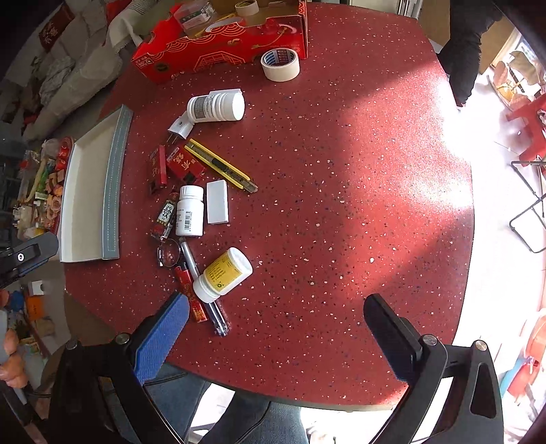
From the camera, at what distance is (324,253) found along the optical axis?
0.228 metres

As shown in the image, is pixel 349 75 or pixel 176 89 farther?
pixel 176 89

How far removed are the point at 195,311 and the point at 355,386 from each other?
230 millimetres

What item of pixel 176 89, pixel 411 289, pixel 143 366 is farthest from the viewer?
pixel 176 89

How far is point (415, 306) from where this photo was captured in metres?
0.203

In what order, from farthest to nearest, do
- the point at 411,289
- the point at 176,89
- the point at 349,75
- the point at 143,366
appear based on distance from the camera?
1. the point at 176,89
2. the point at 349,75
3. the point at 411,289
4. the point at 143,366

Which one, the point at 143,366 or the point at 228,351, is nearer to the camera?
the point at 143,366

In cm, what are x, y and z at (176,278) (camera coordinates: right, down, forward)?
(-13.2, 6.0, 25.6)

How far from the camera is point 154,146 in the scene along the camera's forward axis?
0.279 m

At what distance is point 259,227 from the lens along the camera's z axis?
9.49 inches

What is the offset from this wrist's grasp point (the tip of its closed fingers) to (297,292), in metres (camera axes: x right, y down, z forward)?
(0.024, 0.029, 0.100)

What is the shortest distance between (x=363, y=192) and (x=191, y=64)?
0.344 meters

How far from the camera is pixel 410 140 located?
0.214 meters

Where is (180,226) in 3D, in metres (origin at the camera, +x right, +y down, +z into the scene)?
(-0.108, -0.008, 0.224)

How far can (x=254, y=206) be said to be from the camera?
244mm

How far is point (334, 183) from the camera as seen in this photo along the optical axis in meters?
0.228

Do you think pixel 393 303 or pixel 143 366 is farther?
pixel 393 303

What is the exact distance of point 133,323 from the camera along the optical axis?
267 mm

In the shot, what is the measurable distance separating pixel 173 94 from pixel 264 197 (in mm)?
270

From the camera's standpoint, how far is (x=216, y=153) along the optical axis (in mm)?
257

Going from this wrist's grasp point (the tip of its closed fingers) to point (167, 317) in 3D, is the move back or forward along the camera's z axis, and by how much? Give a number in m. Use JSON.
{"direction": "back", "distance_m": 0.048}

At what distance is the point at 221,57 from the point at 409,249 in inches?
15.33

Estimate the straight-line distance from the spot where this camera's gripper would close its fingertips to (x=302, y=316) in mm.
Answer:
117

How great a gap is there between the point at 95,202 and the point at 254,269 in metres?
0.342

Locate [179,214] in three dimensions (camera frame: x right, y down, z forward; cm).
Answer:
(-11.1, -2.3, 22.6)

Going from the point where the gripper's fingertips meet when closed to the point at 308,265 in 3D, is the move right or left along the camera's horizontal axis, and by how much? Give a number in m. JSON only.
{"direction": "right", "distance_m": 0.036}

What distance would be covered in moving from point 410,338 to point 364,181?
0.646 feet
